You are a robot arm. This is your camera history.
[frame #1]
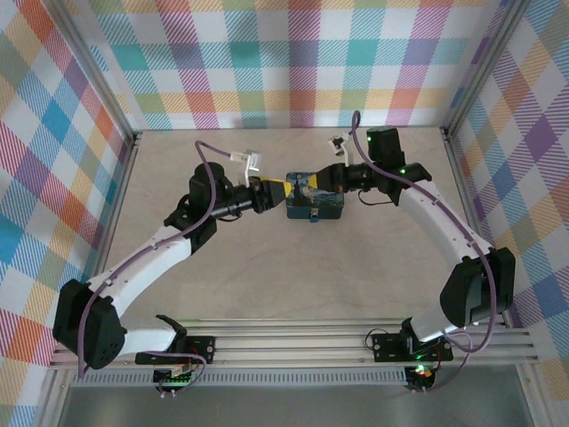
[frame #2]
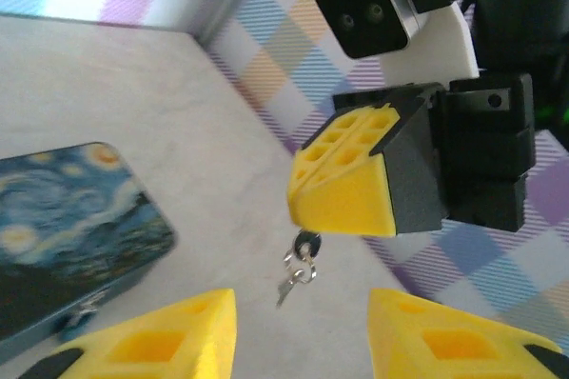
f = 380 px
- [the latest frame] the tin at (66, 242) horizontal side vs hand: Left
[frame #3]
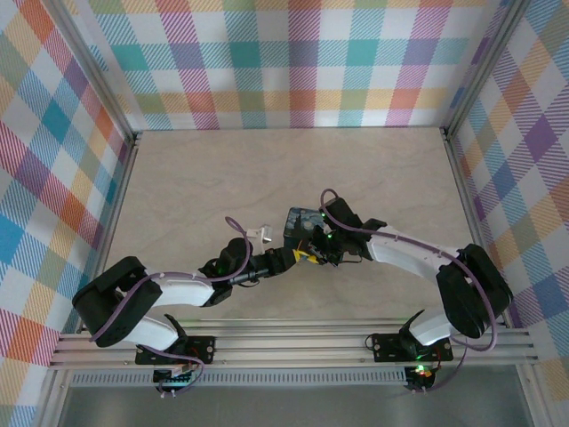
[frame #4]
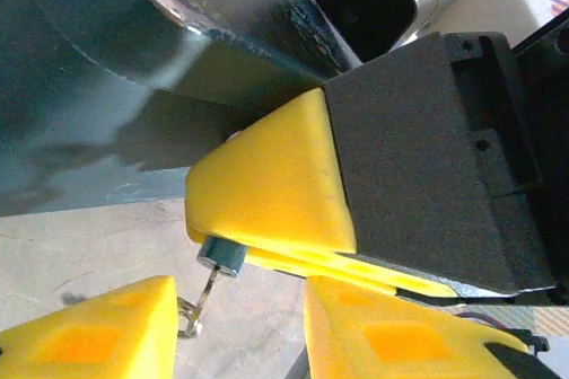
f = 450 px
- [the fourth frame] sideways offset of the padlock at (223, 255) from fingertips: 0.4cm left
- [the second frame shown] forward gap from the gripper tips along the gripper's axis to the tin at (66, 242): 16.0cm
